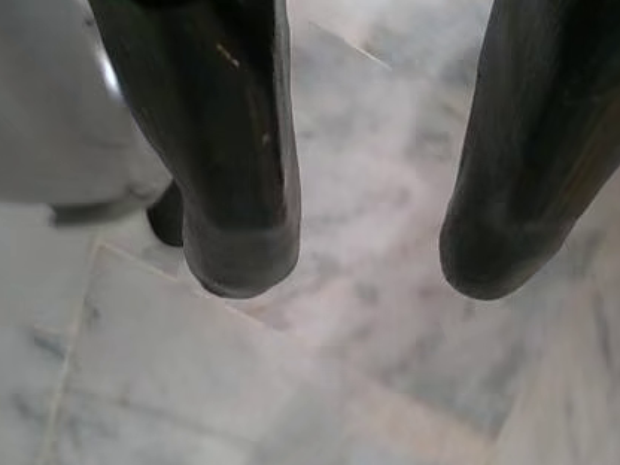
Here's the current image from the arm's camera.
How much distance separates the camera from the point at 154,273, in cm? Reply in plain English.
About 63 centimeters from the camera.
What's the distance to the point at 421,190 from the camera position, in cm? Reply in plain English.
Somewhere near 66 centimeters.
At what distance from the camera does the point at 148,349 appear, in cm? Reply in plain English.
The point at 148,349 sits about 63 centimeters away.
Distance from the point at 154,273 to the point at 395,288, in cm? Reply in plain English.
Roughly 26 centimeters.
How far off is the point at 441,48 from the point at 410,99, in cm? Reply in plain English.
Roughly 7 centimeters in a straight line.
I want to know how far the point at 410,99 is from the camera. Give it in cm. Reply in plain English.
The depth is 66 centimeters.
